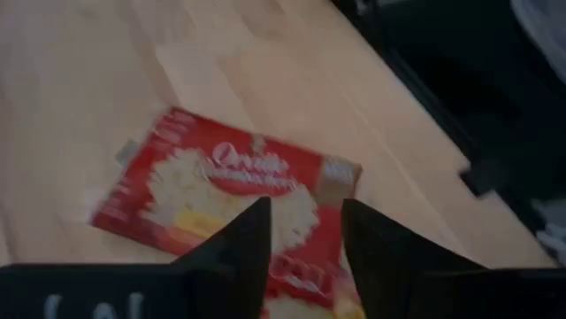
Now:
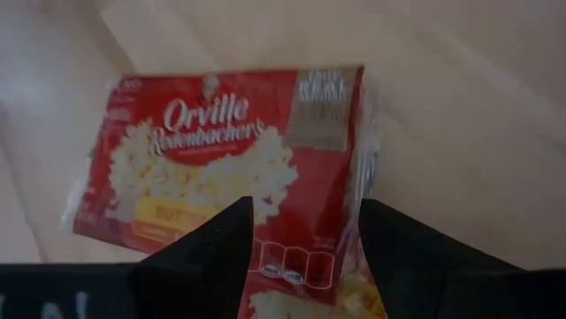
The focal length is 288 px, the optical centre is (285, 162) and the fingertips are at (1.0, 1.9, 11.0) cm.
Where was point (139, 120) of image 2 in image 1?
[189, 146]
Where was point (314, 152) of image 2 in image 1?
[333, 210]
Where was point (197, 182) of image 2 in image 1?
[237, 208]
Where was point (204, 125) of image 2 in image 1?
[249, 168]
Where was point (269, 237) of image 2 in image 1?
[296, 256]
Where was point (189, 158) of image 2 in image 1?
[233, 188]
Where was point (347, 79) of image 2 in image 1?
[354, 171]
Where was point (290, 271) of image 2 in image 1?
[309, 282]
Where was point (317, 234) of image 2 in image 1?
[329, 261]
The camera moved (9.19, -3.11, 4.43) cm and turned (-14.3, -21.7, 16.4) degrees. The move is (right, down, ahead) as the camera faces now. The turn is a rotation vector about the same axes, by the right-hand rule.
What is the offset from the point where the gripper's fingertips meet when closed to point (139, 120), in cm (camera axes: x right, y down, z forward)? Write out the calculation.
In image 1: (189, 146)
Lens distortion: small
With the camera's turn undone = (189, 146) rotated by (14.3, 21.7, -16.4) degrees = (288, 87)
Shift in x = 288 - 139 = 149 px
Pixels from centre = 288 - 285 = 3 px
Depth = (focal length * move right - pixels from centre * move ahead) / shift = (288 * 9.19 - 3 * 4.43) / 149 = (2646.72 - 13.29) / 149 = 2633.43 / 149 = 17.7 cm
Right of the camera = (x - centre x) * depth / focal length = (139 - 285) * 17.7 / 288 = -9.0 cm
Down from the camera = (y - centre y) * depth / focal length = (120 - 162) * 17.7 / 288 = -2.6 cm
From the fingertips = (right, down, depth) - fingertips = (-9.0, -2.6, 17.7) - (1.0, 1.9, 11.0) = (-10.0, -4.5, 6.7) cm
Between the fingers? no
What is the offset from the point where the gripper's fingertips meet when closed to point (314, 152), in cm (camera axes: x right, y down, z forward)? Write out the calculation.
In image 1: (333, 210)
Lens distortion: small
With the camera's turn undone = (333, 210) rotated by (14.3, 21.7, -16.4) degrees = (461, 104)
Shift in x = 461 - 314 = 147 px
Pixels from centre = 461 - 285 = 176 px
Depth = (focal length * move right - pixels from centre * move ahead) / shift = (288 * 9.19 - 176 * 4.43) / 147 = (2646.72 - 779.68) / 147 = 1867.04 / 147 = 12.7 cm
Right of the camera = (x - centre x) * depth / focal length = (314 - 285) * 12.7 / 288 = 1.3 cm
Down from the camera = (y - centre y) * depth / focal length = (152 - 162) * 12.7 / 288 = -0.4 cm
From the fingertips = (right, down, depth) - fingertips = (1.3, -0.4, 12.7) - (1.0, 1.9, 11.0) = (0.3, -2.3, 1.7) cm
Between the fingers? no
